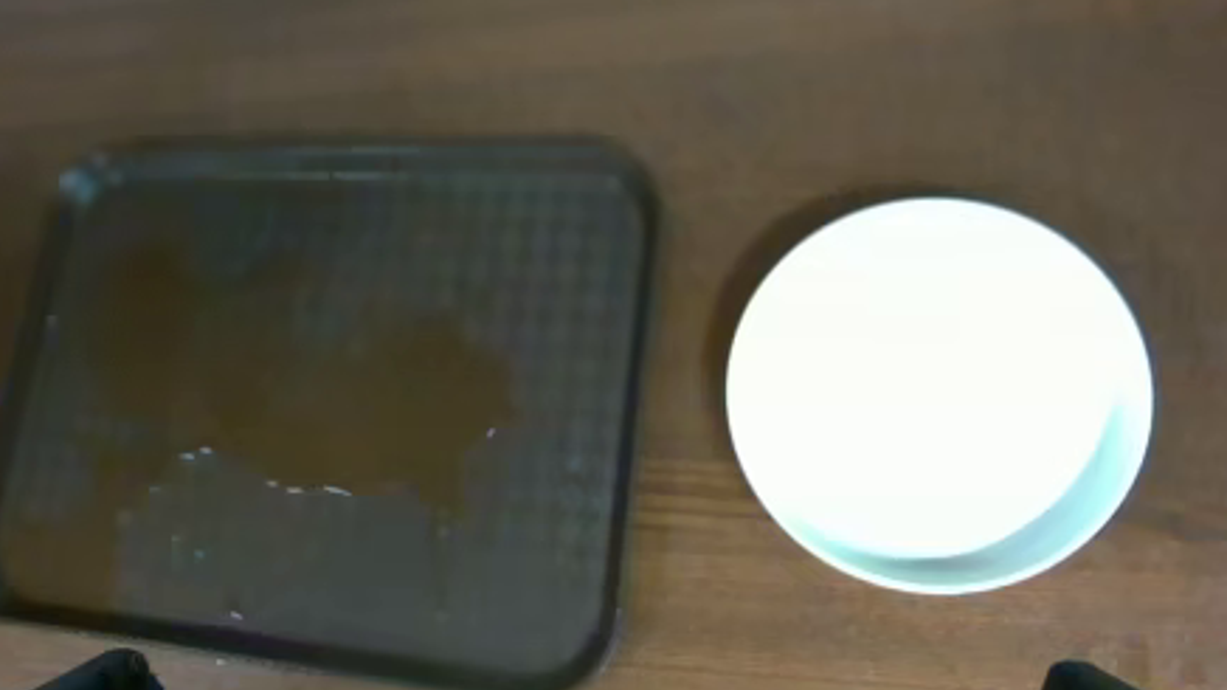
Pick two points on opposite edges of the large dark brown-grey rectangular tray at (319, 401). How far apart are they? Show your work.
Physical span ≈ 30.5 cm
Opposite edges: (280, 657), (343, 146)
Apparent span = √((343 - 280)² + (657 - 146)²) = 515 px
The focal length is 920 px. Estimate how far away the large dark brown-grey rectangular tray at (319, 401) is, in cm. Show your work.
Depth = focal length · physical span / apparent span = 920 · 30.5 / 515 = 54.5 cm
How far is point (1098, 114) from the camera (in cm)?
46.8
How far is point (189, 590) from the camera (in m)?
0.518
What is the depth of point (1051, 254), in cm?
42.8
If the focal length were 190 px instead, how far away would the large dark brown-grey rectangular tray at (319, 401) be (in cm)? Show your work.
Depth = focal length · physical span / apparent span = 190 · 30.5 / 515 = 11.3 cm
